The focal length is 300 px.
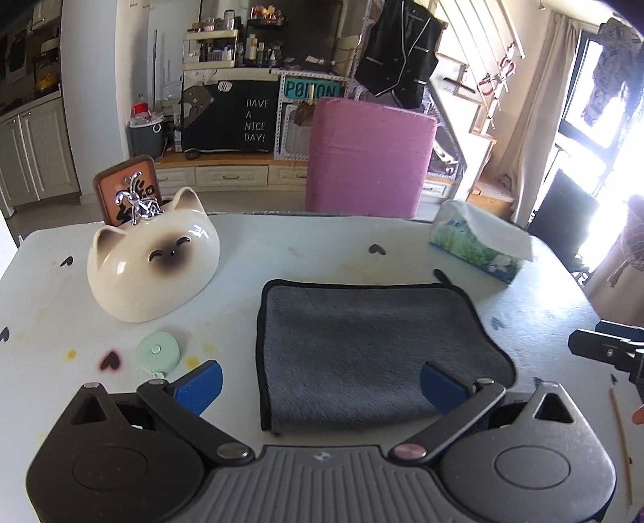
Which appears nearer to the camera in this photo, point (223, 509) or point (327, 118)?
point (223, 509)

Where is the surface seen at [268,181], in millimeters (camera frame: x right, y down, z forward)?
(-338, -717, 1819)

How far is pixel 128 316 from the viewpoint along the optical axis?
28.7 centimetres

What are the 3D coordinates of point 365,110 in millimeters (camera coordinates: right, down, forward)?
(236, -966, 1364)

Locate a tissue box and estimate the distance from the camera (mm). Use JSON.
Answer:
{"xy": [479, 246], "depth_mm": 436}

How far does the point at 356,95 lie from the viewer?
57.32 inches

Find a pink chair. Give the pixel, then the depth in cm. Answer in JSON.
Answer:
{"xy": [368, 157], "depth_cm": 154.5}

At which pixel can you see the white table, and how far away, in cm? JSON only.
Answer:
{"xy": [282, 250], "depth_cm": 42.6}

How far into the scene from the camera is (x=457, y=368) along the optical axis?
1.007 ft

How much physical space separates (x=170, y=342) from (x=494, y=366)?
36.2 centimetres

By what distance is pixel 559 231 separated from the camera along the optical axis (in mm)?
1203

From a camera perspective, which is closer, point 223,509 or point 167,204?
point 223,509

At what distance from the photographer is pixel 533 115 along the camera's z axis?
1.81m

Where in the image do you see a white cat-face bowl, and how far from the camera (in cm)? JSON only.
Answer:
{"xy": [153, 266], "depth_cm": 27.0}

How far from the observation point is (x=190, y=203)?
12.06 inches

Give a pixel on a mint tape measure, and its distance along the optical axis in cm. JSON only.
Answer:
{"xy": [158, 350], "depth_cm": 27.7}

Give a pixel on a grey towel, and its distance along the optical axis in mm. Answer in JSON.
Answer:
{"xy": [374, 342], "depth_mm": 326}

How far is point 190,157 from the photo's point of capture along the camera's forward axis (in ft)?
5.35

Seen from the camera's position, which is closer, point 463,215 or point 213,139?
point 463,215

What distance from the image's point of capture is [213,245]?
345mm

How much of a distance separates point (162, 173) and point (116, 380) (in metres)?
1.79

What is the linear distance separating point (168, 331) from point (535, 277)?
0.64m

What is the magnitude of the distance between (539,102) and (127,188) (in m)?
3.01
